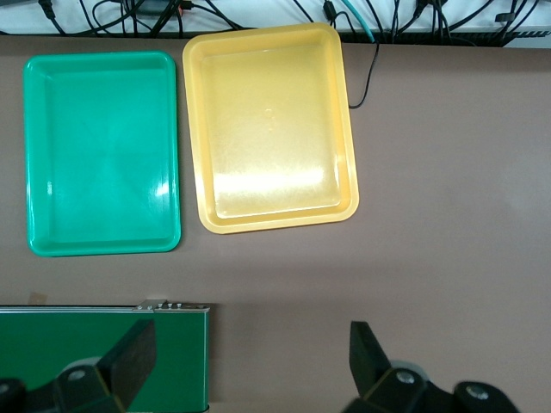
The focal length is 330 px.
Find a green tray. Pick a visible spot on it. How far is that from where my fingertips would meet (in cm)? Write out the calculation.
Where the fingertips would meet: at (255, 329), depth ≈ 16.4 cm
Green tray: at (102, 137), depth ≈ 57.1 cm
Ahead = object depth − fingertip depth = 57.1 − 16.4 = 40.7 cm
Right of the fingertips ≈ -29.2 cm
Down from the fingertips ≈ -18.2 cm
Total distance = √(ahead² + right² + down²) = √(40.7² + (-29.2)² + (-18.2)²) = 53.3 cm
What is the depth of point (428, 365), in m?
0.569
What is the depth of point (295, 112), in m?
0.576
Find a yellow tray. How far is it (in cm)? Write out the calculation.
Position in the image: (274, 165)
Edge pixels: (259, 29), (281, 226)
Apparent span = √((281 − 259)² + (226 − 29)²) = 198 px
Physical span ≈ 32.8 cm
Distance = focal length × physical span ÷ apparent span = 330 × 32.8 ÷ 198 = 54.7 cm
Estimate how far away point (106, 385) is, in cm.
10.8
